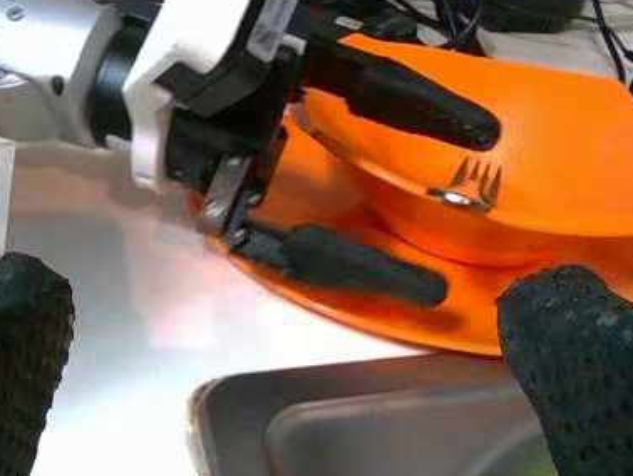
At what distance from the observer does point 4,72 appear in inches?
8.58

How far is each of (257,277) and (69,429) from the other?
100 mm

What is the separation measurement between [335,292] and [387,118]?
7.3 cm

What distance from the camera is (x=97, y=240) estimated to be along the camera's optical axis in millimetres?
296

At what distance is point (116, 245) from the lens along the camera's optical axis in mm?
294

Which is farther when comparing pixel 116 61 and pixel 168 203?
pixel 168 203

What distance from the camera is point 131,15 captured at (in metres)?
0.234

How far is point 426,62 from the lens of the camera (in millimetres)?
381

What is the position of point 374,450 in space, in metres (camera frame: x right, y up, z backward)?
(0.018, -0.069, -0.220)

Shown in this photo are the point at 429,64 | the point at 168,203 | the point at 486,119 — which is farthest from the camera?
the point at 429,64

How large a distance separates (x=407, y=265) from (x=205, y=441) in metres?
0.094

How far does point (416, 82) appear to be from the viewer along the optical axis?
0.866ft

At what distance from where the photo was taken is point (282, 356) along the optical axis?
0.250 metres

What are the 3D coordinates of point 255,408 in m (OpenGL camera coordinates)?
(-0.021, -0.057, -0.224)

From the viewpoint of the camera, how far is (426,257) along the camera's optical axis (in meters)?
0.305

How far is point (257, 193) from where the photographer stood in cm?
25.0

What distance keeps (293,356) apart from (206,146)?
0.275ft

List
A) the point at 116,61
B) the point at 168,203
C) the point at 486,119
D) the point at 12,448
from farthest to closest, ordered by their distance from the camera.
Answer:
the point at 168,203, the point at 486,119, the point at 116,61, the point at 12,448

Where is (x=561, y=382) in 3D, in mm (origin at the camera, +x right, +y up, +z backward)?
(30, -18, -87)

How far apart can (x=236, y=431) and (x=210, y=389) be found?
19 millimetres

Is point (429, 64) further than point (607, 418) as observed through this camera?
Yes

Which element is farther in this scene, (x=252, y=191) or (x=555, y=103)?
(x=555, y=103)
